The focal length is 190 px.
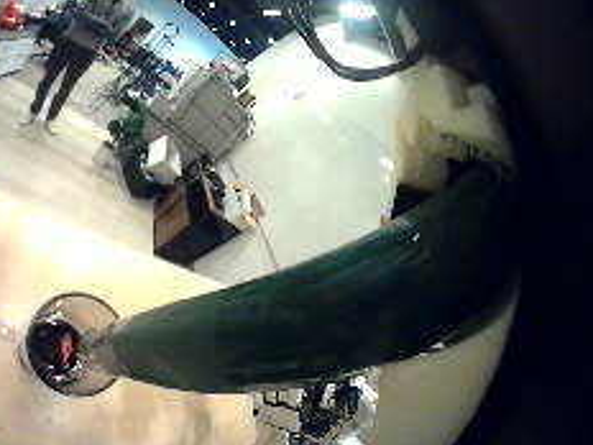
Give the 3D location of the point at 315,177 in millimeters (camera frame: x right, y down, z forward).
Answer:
(166, -352, 1661)

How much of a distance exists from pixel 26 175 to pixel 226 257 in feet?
5.831

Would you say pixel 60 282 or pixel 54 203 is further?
pixel 54 203

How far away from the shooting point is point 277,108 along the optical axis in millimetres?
2248

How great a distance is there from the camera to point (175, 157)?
1736 millimetres

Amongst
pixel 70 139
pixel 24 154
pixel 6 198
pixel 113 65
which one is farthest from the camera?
pixel 113 65

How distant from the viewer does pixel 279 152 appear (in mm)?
1926

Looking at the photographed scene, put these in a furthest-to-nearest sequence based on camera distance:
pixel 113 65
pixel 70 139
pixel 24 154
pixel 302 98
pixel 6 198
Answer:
pixel 113 65
pixel 302 98
pixel 70 139
pixel 24 154
pixel 6 198

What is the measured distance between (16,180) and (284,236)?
2027 millimetres

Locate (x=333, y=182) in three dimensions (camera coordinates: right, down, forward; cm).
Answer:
(29.2, -29.3, 158.7)

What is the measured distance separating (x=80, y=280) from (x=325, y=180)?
1627 mm

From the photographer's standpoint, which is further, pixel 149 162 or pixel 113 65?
pixel 113 65

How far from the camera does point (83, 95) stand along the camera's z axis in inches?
48.05

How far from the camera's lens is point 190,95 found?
5.007ft

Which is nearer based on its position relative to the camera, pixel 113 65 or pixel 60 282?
pixel 60 282

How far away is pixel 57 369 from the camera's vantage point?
7.4 centimetres

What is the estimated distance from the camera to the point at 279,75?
256.1cm

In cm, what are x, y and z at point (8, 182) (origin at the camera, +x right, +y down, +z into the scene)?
(-159.9, -33.1, 20.5)

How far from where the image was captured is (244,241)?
5.280 ft

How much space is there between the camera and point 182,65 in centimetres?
346.8

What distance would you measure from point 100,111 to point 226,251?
270.8cm

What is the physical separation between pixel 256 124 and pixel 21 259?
252.9cm

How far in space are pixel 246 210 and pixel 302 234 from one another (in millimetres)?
455
